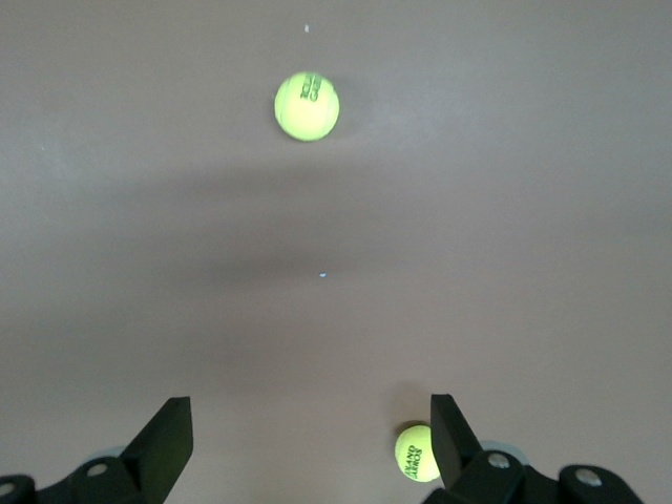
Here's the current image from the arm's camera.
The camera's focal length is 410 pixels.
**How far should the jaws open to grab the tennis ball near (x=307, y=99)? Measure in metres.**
I'd estimate 0.065 m.

